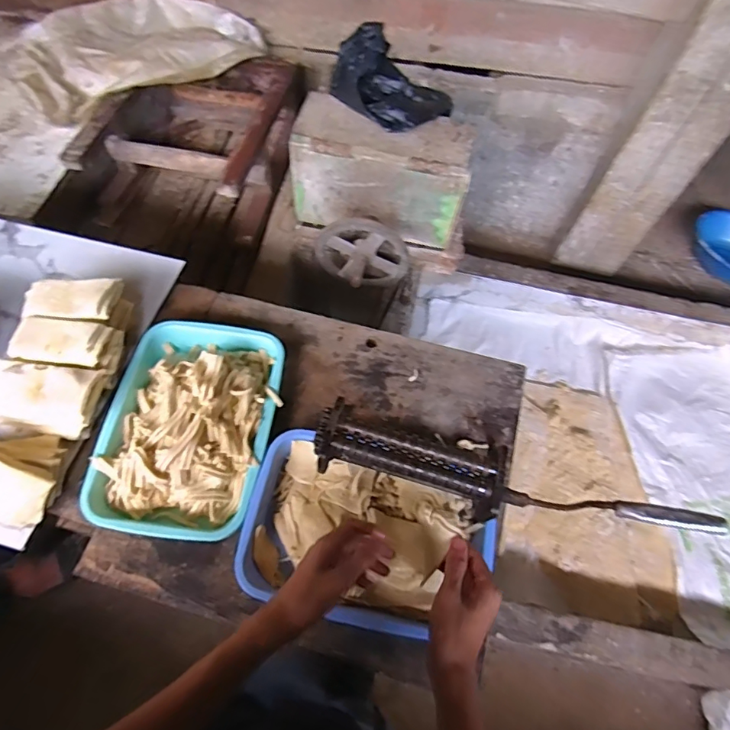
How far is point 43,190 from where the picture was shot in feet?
4.174

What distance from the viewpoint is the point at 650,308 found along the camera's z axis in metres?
1.682

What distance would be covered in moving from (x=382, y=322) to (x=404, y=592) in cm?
77.2

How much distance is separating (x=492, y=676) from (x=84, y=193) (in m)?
1.804

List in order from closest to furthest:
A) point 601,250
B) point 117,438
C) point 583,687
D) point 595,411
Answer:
1. point 117,438
2. point 583,687
3. point 595,411
4. point 601,250

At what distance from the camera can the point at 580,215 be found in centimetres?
176.6

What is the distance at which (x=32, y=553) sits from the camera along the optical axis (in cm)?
130.6

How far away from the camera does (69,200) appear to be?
1398 millimetres

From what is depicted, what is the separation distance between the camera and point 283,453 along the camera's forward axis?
2.252ft

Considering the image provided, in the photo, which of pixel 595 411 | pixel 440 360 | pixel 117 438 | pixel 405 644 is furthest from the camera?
pixel 595 411

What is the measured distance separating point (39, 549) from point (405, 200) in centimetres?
129.5

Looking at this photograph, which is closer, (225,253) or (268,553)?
(268,553)

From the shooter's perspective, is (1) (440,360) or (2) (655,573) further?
(2) (655,573)

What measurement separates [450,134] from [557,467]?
1064 millimetres

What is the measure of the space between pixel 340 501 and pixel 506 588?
1.033 m

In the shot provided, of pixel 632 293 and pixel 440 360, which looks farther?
pixel 632 293

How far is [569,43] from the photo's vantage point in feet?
4.884

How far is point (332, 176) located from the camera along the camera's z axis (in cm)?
102.0

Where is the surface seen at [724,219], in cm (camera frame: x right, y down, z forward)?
(148.3, -60.1, 204.6)

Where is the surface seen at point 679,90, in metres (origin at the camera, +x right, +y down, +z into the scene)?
(0.835, -0.730, 1.317)

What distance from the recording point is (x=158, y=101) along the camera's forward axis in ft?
5.015

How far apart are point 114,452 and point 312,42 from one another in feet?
4.662

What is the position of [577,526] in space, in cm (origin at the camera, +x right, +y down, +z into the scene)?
(62.5, 47.5, 145.8)
